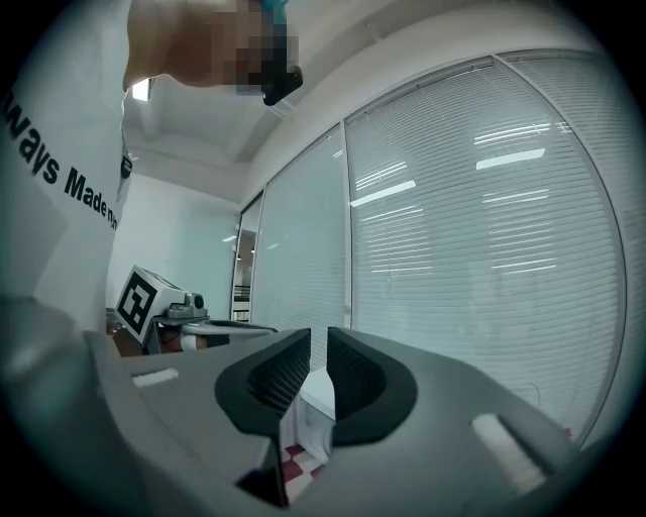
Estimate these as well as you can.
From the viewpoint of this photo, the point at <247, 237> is 2.58 m away.
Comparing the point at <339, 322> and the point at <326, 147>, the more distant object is the point at <326, 147>.
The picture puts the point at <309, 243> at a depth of 0.98 m.
